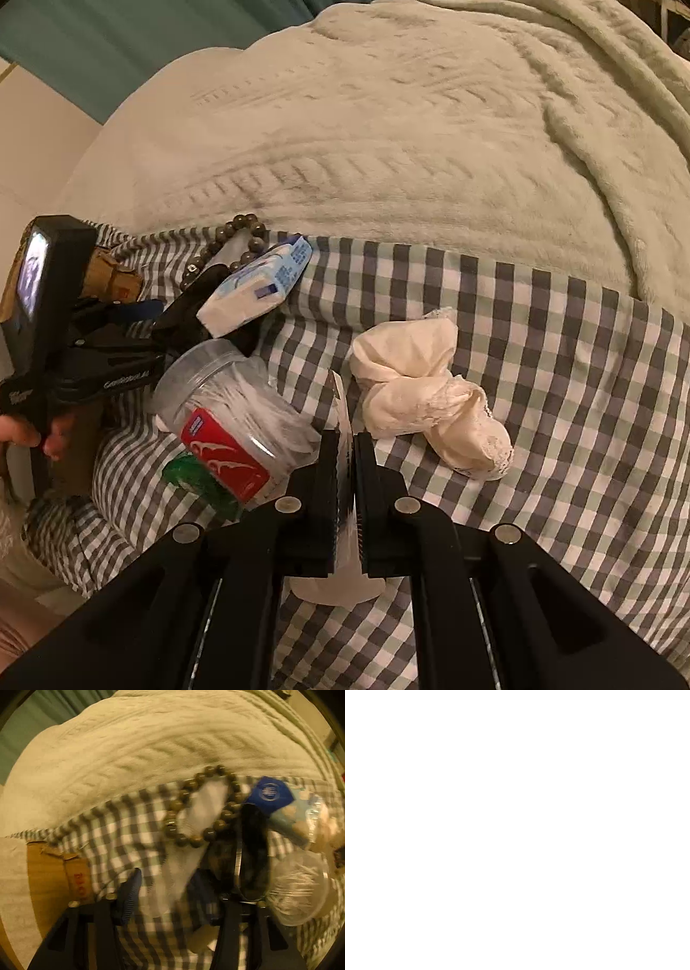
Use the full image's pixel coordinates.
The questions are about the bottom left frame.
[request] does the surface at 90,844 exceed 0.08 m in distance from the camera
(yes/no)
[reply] yes
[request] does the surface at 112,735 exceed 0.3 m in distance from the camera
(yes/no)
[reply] no
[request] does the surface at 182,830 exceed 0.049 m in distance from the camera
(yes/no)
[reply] yes
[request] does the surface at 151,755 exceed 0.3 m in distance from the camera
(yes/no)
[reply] no
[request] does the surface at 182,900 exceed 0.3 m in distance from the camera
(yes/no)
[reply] no
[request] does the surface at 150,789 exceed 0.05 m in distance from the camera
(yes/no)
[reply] yes
